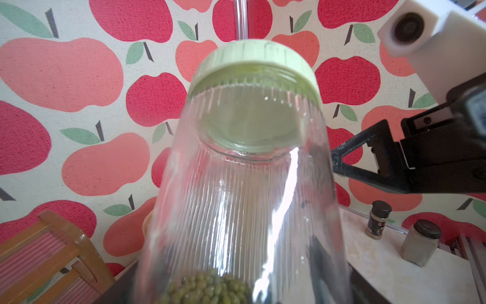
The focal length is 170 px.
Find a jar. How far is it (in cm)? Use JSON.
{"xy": [421, 243], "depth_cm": 40.1}
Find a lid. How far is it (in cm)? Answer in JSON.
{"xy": [382, 209], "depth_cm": 45.4}
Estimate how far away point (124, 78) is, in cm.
42.5
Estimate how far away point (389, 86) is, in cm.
45.9
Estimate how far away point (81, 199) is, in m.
0.395
